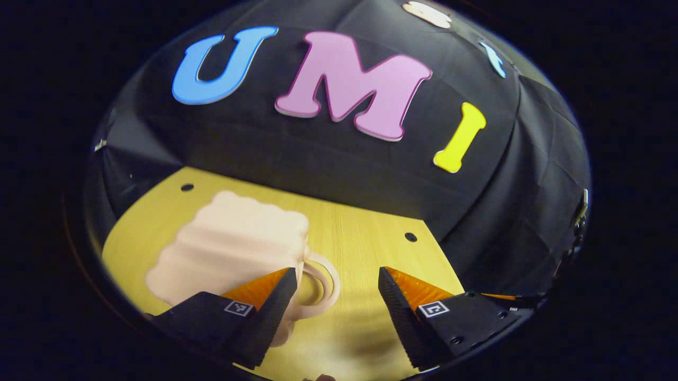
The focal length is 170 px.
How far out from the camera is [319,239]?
1.478 feet

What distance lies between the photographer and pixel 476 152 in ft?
1.581

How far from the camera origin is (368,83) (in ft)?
1.172

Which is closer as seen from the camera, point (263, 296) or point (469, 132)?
point (263, 296)

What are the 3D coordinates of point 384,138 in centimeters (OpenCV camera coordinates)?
(13.1, -17.8, 45.1)

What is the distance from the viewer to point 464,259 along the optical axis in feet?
2.035

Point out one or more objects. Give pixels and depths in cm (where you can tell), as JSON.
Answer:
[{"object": "black cloth booth wall", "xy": [328, 159], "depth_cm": 51.6}, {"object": "suitcase", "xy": [233, 248]}]

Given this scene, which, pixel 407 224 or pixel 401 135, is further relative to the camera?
pixel 407 224

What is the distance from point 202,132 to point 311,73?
420mm

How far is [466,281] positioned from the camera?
1.882 feet

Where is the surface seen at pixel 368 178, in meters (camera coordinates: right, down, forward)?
(0.101, -0.055, 0.555)

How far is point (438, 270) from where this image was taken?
431 millimetres

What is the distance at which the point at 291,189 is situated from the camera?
0.586 m

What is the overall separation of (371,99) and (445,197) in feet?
1.657

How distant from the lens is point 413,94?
37.3 cm

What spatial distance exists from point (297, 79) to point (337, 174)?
354 mm

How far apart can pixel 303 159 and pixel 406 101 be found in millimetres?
372

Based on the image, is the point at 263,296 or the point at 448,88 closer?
the point at 263,296
